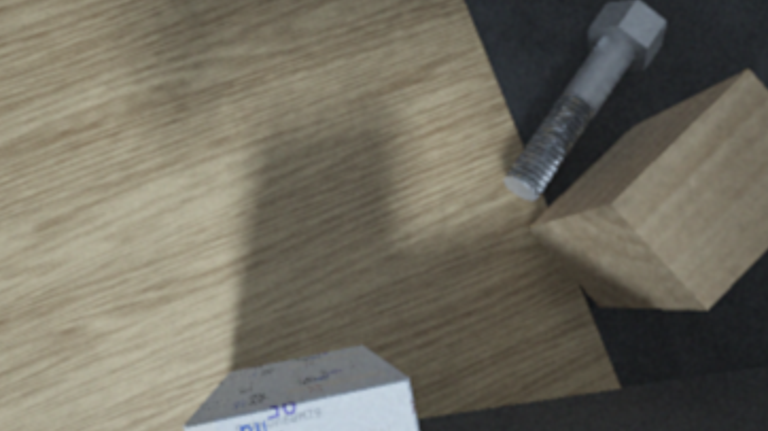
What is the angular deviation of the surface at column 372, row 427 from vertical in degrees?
90
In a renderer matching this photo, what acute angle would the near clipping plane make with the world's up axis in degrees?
79
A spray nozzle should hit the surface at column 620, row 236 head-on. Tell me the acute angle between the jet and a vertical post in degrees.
90
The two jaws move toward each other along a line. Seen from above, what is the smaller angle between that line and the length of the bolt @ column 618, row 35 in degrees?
56
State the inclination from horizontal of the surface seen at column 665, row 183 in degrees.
0
